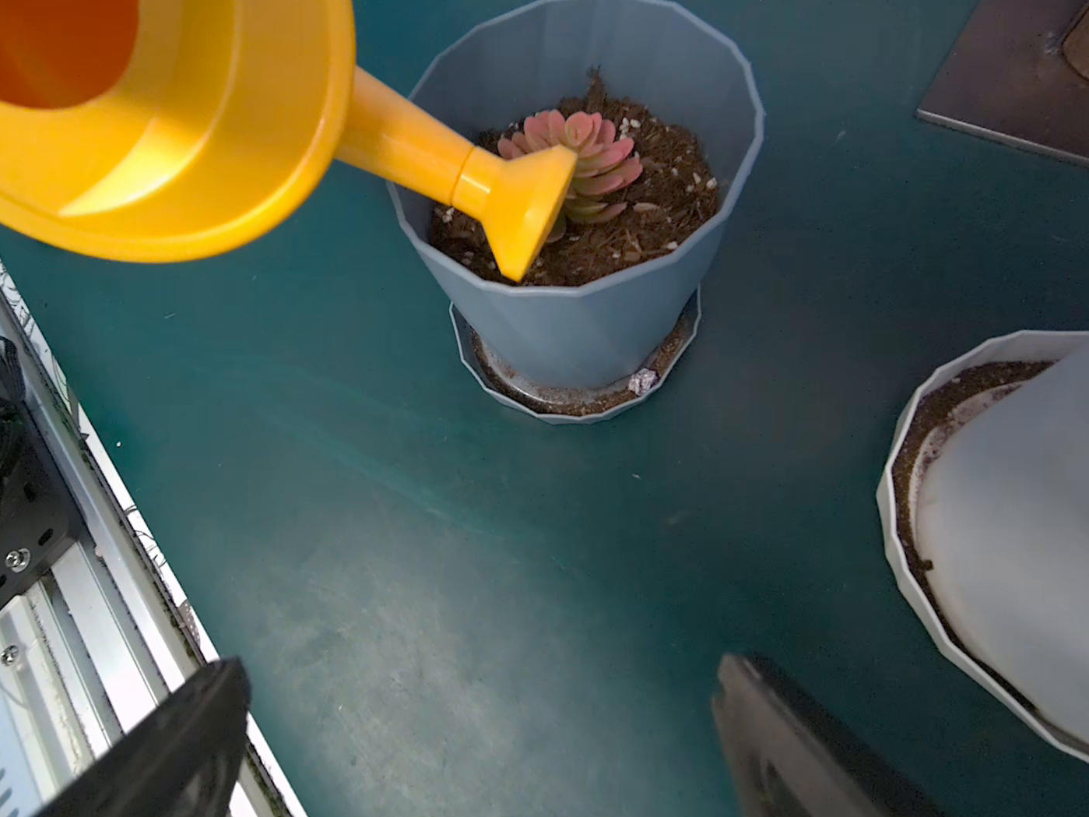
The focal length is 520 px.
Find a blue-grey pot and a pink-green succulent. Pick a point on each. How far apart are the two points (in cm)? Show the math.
Blue-grey pot: at (584, 334), depth ≈ 20.3 cm
Pink-green succulent: at (609, 168), depth ≈ 22.3 cm
Offset across the image ≈ 6.9 cm
Depth offset = 22.3 - 20.3 = 2.0 cm
Total distance = sqrt(offset across the image^2 + depth offset^2) = sqrt(6.9^2 + 2.0^2) = 7.2 cm
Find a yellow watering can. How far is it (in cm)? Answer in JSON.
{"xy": [132, 103], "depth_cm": 11.3}
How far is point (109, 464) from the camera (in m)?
0.34
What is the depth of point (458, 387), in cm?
31.3
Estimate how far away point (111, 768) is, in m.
0.07
